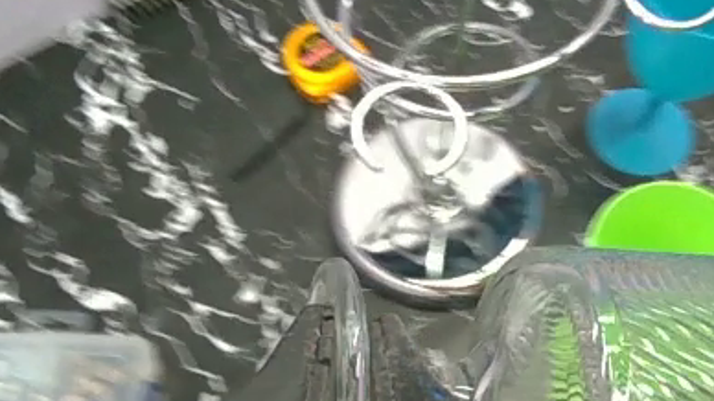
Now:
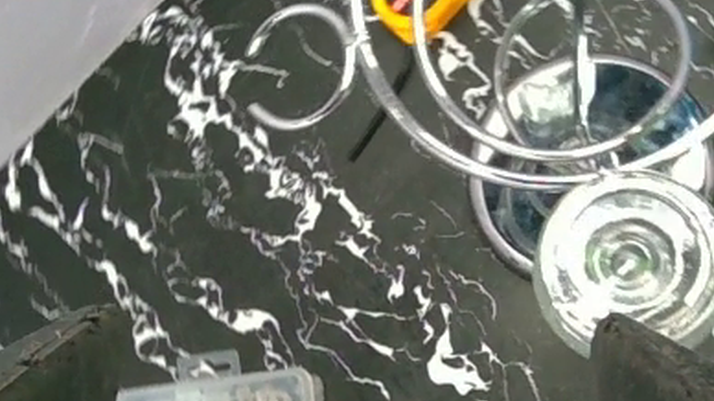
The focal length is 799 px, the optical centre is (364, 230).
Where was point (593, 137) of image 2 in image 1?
[445, 194]
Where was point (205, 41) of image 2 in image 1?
[130, 58]
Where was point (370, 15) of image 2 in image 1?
[280, 67]
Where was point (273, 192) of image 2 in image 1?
[156, 192]
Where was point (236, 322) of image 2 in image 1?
[87, 299]
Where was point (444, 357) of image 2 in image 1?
hidden
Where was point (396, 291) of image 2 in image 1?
[246, 297]
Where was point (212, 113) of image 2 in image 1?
[119, 117]
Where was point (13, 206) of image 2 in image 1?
out of view
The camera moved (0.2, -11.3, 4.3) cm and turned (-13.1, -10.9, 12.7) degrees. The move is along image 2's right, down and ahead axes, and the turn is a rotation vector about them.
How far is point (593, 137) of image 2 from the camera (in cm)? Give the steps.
Same point in image 1: (445, 194)
Lens distortion: small
With the camera's turn undone = (445, 194) rotated by (13.1, 10.9, -12.7) degrees = (577, -35)
Disparity in y = -35 - 137 = -172 px
Pixels from centre = -35 - 230 = -265 px
Depth = (focal length × move down - pixels from centre × move ahead) / disparity = (799 × (-11.3) - (-265) × 4.3) / (-172) = (-9028.7 - (-1139.5)) / (-172) = -7889.2 / (-172) = 45.9 cm
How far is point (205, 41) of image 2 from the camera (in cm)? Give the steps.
Same point in image 1: (130, 58)
Lens distortion: small
With the camera's turn undone = (130, 58) rotated by (13.1, 10.9, -12.7) degrees = (224, -91)
Disparity in y = -91 - 41 = -132 px
Pixels from centre = -91 - 230 = -321 px
Depth = (focal length × move down - pixels from centre × move ahead) / disparity = (799 × (-11.3) - (-321) × 4.3) / (-132) = (-9028.7 - (-1380.3)) / (-132) = -7648.4 / (-132) = 57.9 cm
